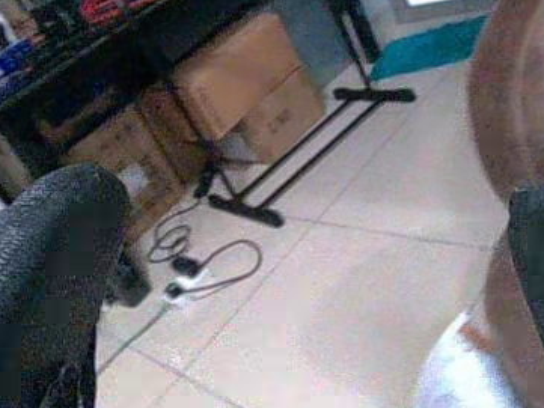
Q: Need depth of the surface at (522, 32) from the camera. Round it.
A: Estimated at 0.71 m.
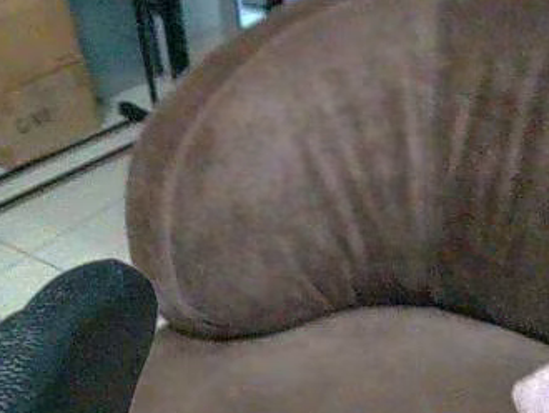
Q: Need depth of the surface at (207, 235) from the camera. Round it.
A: Estimated at 0.65 m.
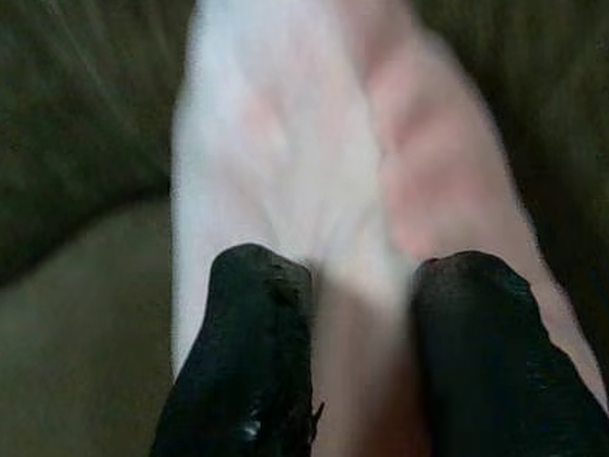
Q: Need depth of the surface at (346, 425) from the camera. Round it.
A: Estimated at 0.08 m.
